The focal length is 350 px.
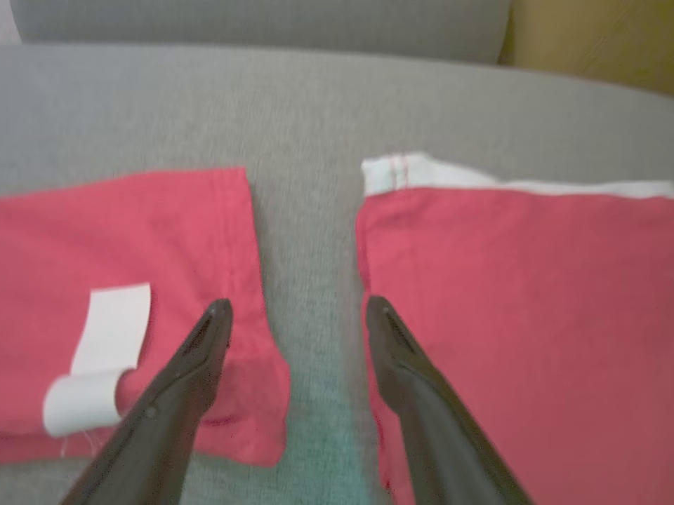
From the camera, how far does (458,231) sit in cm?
14.4

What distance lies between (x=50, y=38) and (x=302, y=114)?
35.7cm

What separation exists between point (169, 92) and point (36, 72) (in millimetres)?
103

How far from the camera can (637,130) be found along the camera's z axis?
0.261 m

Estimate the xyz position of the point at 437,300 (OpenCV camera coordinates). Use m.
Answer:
(0.037, 0.018, 0.133)

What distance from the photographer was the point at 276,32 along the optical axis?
0.359m

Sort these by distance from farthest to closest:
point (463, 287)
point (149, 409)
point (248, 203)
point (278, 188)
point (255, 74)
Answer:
1. point (255, 74)
2. point (278, 188)
3. point (248, 203)
4. point (463, 287)
5. point (149, 409)

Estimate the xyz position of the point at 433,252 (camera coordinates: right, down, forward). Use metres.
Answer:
(0.037, 0.000, 0.141)

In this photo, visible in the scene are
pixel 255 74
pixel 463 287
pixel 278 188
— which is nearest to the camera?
pixel 463 287

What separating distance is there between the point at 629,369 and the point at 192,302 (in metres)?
0.165

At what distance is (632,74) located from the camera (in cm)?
34.6

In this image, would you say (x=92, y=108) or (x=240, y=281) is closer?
(x=240, y=281)

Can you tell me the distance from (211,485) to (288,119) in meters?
0.196

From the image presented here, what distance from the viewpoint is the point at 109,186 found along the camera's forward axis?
15.8 cm

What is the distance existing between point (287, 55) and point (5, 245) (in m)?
0.207

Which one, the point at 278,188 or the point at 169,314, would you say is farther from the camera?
the point at 278,188

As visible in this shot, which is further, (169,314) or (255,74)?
(255,74)

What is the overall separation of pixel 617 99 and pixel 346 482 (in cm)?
31.9

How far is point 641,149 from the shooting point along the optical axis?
0.809 ft

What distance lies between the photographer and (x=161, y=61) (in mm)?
237

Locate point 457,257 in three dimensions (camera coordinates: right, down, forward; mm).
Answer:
(46, 2, 140)

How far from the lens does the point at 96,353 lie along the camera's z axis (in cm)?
11.5

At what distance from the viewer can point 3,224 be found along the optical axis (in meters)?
0.138
